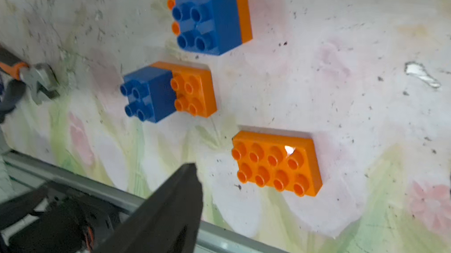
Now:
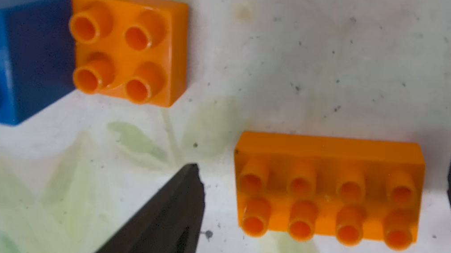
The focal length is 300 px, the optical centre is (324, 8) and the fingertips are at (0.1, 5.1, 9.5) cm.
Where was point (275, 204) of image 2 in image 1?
[252, 168]
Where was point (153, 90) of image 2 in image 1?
[198, 109]
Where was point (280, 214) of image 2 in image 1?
[252, 172]
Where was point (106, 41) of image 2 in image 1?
[181, 89]
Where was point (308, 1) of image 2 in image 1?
[249, 66]
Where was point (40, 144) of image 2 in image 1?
[176, 135]
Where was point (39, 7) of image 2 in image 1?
[160, 77]
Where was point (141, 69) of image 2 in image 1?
[192, 100]
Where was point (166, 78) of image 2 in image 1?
[202, 104]
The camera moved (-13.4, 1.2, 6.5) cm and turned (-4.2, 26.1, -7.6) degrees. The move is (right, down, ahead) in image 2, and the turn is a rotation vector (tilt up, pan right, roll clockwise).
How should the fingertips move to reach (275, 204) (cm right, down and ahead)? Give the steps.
In image 1: (252, 168)
Lens distortion: small
Without the rotation = (252, 168) rotated by (4.2, -26.1, 7.6) degrees = (56, 156)
Parallax in x = 56 − 275 = -219 px
Pixels from centre = 56 − 324 = -268 px
Depth = (focal length × move right − pixels from centre × move ahead) ÷ parallax = (300 × (-13.4) − (-268) × 6.5) ÷ (-219) = (-4020 − (-1742)) ÷ (-219) = -2278 ÷ (-219) = 10.4 cm
Right of the camera ≈ -1.7 cm
Down from the camera ≈ 6.4 cm
From the fingertips = (right, down, depth) − fingertips = (-1.7, 6.4, 10.4) − (0.1, 5.1, 9.5) = (-1.8, 1.3, 0.9) cm
Is that point where the fingertips would close? maybe
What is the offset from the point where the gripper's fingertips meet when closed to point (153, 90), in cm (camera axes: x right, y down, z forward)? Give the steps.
In image 1: (198, 109)
Lens distortion: small
Without the rotation = (198, 109) rotated by (4.2, -26.1, 7.6) degrees = (-31, 85)
Parallax in x = -31 − 153 = -184 px
Pixels from centre = -31 − 324 = -355 px
Depth = (focal length × move right − pixels from centre × move ahead) ÷ parallax = (300 × (-13.4) − (-355) × 6.5) ÷ (-184) = (-4020 − (-2307.5)) ÷ (-184) = -1712.5 ÷ (-184) = 9.3 cm
Right of the camera = (x − centre x) × depth ÷ focal length = (153 − 324) × 9.3 ÷ 300 = -5.3 cm
Down from the camera = (y − centre y) × depth ÷ focal length = (90 − 8) × 9.3 ÷ 300 = 2.5 cm
From the fingertips = (right, down, depth) − fingertips = (-5.3, 2.5, 9.3) − (0.1, 5.1, 9.5) = (-5.4, -2.6, -0.2) cm
Is that point where the fingertips would close? no
